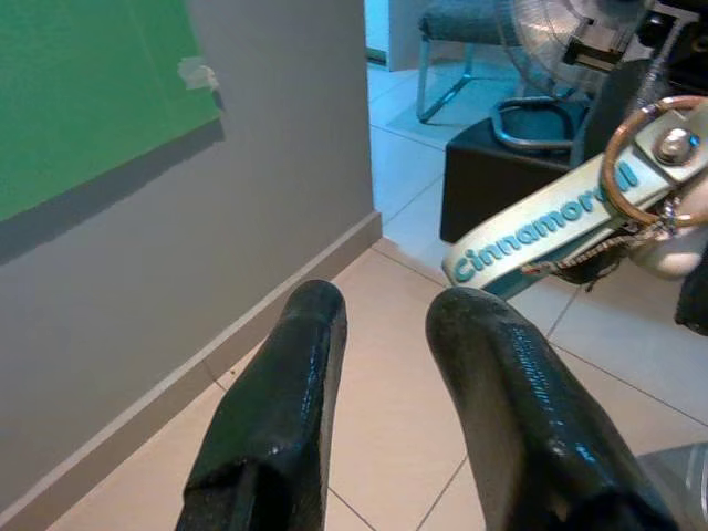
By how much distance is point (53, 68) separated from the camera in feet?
1.625

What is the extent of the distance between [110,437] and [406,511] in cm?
55.2

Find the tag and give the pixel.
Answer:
(541, 227)

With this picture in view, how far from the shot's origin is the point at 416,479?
83.3 centimetres

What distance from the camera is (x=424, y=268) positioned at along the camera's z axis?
1170 millimetres

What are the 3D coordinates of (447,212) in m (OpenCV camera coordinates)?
(0.234, -0.143, 1.164)

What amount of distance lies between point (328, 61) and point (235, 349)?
61.3cm

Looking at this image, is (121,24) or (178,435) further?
(178,435)

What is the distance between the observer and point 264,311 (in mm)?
985

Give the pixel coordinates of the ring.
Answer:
[654, 149]

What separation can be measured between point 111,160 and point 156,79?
4.86 inches

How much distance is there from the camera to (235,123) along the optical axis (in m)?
0.726

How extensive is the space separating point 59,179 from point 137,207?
11.7 cm

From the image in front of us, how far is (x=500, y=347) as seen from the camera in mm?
71

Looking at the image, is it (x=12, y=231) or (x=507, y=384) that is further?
(x=12, y=231)

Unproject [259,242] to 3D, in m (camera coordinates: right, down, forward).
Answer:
(-0.194, -0.050, 0.891)

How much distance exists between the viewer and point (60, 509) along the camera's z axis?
793mm

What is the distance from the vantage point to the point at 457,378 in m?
0.087

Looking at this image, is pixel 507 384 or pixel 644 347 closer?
pixel 507 384
